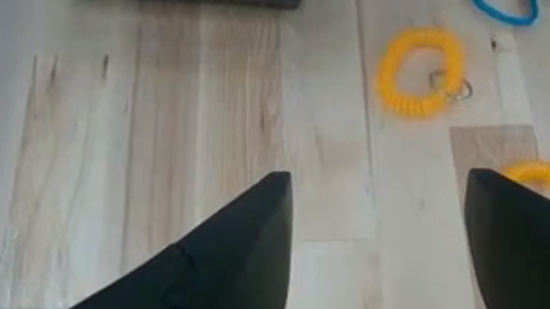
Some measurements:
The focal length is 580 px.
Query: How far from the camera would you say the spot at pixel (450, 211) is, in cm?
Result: 29 cm
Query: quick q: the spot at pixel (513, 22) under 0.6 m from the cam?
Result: yes
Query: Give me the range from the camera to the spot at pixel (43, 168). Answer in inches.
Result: 12 in
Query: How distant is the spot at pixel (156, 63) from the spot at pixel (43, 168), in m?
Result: 0.08 m
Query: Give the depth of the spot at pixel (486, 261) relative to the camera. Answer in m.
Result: 0.09 m
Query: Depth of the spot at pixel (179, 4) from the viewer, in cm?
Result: 33 cm
